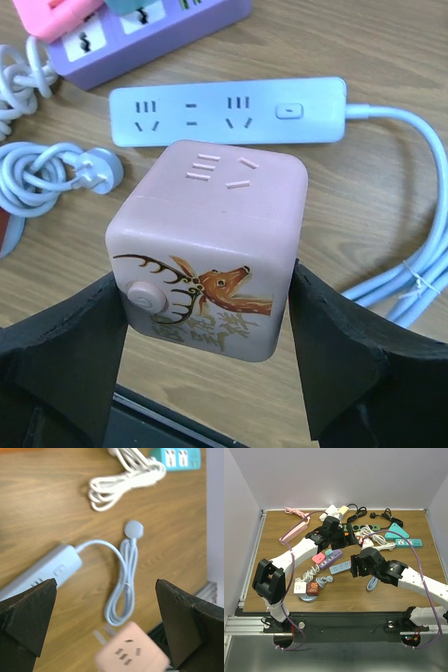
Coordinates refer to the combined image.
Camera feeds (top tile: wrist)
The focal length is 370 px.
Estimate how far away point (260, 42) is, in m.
0.287
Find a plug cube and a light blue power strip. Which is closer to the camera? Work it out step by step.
Plug cube: at (213, 219), depth ≈ 10.7 cm
Light blue power strip: at (226, 110), depth ≈ 26.4 cm
Compare the depths: 10.7 < 26.4
Answer: plug cube
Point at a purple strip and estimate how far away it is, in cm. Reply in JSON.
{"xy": [156, 23], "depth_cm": 26.7}
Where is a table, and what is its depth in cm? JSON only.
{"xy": [371, 37], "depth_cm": 27.3}
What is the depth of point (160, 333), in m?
0.133
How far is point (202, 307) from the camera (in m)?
0.118
